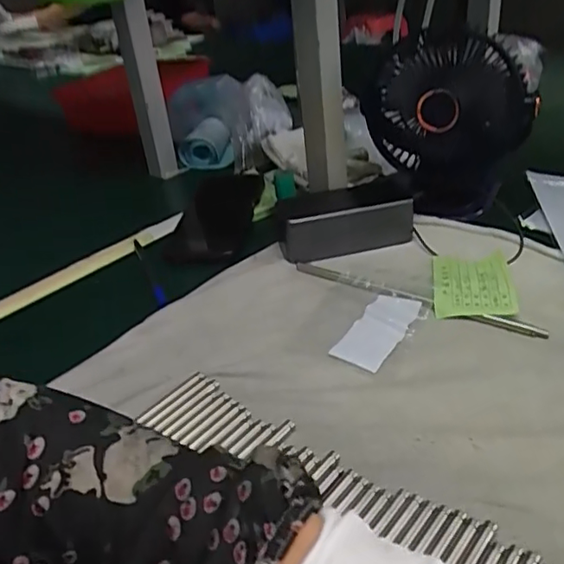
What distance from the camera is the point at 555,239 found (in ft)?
1.854

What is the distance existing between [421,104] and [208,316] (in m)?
0.290

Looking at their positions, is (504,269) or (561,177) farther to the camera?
(561,177)

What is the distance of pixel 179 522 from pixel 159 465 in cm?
2.7

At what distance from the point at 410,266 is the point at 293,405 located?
203 mm

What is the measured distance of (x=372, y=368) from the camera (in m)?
0.435

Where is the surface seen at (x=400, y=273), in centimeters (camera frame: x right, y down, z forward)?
(10.9, -0.8, 53.4)

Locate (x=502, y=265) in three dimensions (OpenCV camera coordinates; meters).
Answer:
(0.198, -0.014, 0.524)

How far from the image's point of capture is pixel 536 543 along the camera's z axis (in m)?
0.308

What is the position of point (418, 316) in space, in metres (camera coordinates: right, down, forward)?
(0.113, 0.028, 0.485)

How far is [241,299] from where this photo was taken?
51.5 centimetres

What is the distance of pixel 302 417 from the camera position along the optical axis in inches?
15.80

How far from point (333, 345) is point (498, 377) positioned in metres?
0.122

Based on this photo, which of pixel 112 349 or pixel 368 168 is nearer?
pixel 112 349

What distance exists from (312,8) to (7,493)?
476mm

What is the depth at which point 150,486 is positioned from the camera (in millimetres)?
241

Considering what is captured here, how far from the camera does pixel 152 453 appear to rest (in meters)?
0.254

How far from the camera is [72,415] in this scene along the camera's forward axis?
25.8 cm

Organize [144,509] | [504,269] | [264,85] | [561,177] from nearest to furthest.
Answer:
1. [144,509]
2. [504,269]
3. [561,177]
4. [264,85]

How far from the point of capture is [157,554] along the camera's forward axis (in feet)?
0.753

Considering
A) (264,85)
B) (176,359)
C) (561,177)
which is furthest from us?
(264,85)

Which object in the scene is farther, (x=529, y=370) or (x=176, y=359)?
(x=176, y=359)

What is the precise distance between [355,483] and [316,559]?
0.120m
